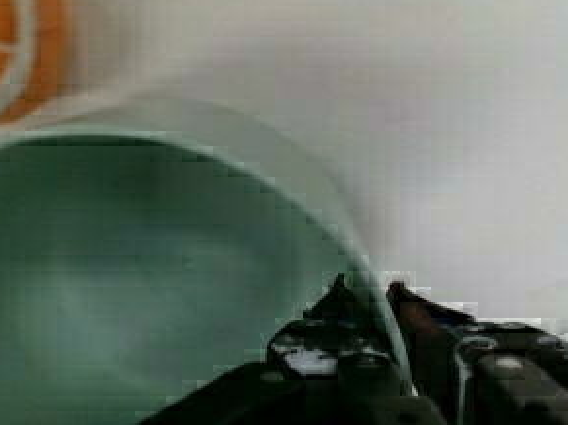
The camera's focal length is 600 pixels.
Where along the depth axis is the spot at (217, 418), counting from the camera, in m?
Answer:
0.093 meters
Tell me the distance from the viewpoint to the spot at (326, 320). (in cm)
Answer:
13.9 centimeters
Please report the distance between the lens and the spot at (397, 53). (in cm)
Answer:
21.5 centimeters
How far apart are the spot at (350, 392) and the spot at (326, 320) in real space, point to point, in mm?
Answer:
38 millimeters
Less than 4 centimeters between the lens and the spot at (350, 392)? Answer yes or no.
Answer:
no
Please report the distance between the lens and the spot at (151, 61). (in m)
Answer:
0.215 meters
